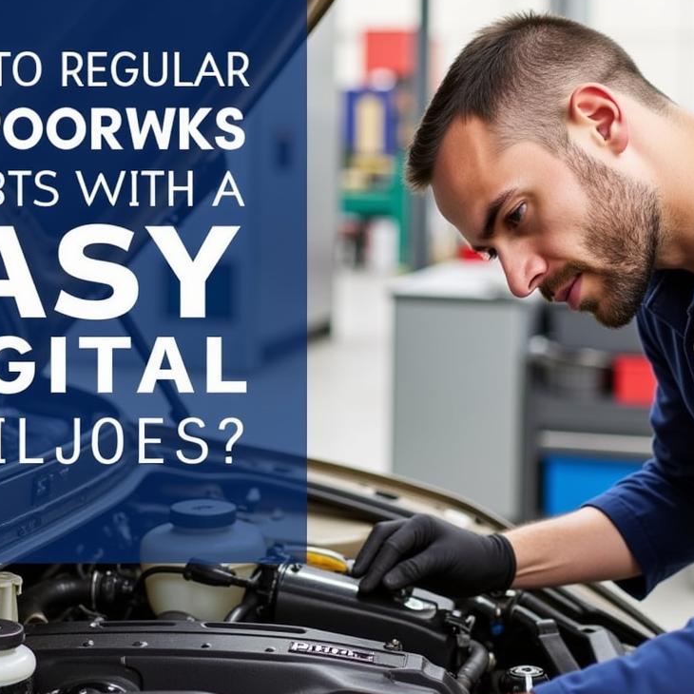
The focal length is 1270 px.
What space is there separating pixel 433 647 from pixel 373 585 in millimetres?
95

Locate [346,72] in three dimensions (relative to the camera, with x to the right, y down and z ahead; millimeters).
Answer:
(-6, -3236, 14976)

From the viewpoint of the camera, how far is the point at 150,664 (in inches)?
46.6

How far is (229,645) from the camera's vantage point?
3.97 ft

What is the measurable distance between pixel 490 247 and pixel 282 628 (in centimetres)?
45

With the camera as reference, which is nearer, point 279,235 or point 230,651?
point 230,651

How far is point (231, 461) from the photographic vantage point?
69.6 inches

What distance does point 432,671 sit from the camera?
1212mm

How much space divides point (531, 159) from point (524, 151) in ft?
0.04

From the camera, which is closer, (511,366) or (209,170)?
(209,170)

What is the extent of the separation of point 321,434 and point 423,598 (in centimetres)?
454

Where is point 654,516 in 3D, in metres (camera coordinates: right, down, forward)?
(0.40, 0.22, 1.67)

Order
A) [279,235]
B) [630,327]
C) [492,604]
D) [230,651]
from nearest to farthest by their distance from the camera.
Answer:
1. [230,651]
2. [492,604]
3. [630,327]
4. [279,235]

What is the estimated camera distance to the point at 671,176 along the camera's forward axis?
1370 millimetres

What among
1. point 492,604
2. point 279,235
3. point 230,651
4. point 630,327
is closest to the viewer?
point 230,651

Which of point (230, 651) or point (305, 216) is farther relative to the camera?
point (305, 216)

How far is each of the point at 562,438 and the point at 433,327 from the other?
0.54 meters

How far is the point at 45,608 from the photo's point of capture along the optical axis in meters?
1.40

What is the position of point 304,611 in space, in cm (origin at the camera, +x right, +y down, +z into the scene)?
(-5, 29, 140)

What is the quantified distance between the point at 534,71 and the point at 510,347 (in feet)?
9.22

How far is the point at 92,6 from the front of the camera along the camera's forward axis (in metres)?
1.56

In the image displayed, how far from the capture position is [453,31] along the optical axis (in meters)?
14.1

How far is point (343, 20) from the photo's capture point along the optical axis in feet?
48.5
